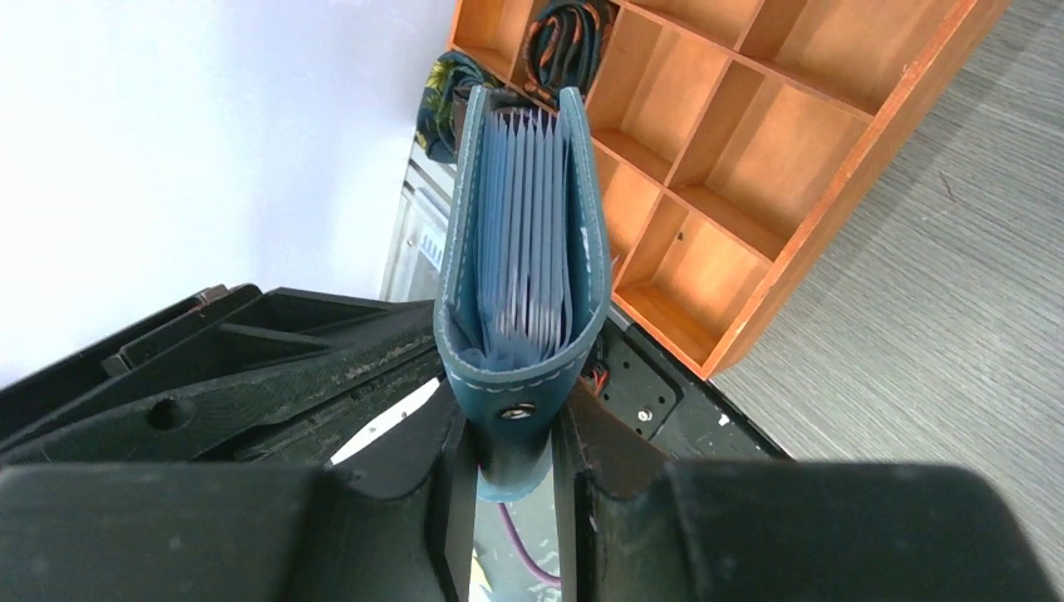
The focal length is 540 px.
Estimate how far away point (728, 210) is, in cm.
34.1
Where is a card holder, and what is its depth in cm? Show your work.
Pixel: (522, 301)
Edge pixels: (441, 280), (607, 306)
Apparent size = √((607 - 441)² + (306 - 280)²) = 168 px
Actual size ≈ 2.8 cm
Distance from the camera = focal length × actual size / apparent size = 540 × 2.8 / 168 = 9.0 cm
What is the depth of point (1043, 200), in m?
0.249
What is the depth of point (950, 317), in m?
0.283
